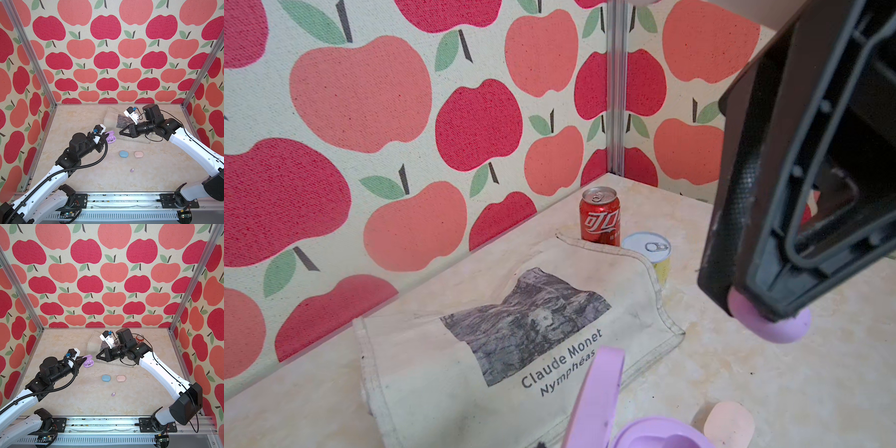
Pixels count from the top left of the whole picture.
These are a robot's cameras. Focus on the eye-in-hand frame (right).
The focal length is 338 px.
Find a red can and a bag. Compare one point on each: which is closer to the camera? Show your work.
Red can: pixel (599, 219), depth: about 51.8 cm
Bag: pixel (451, 392), depth: about 31.6 cm
Compare the depths: 31.6 < 51.8
Closer to the camera: bag
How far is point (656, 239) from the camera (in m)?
0.52
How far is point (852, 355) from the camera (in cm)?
41.2
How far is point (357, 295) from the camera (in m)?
0.56
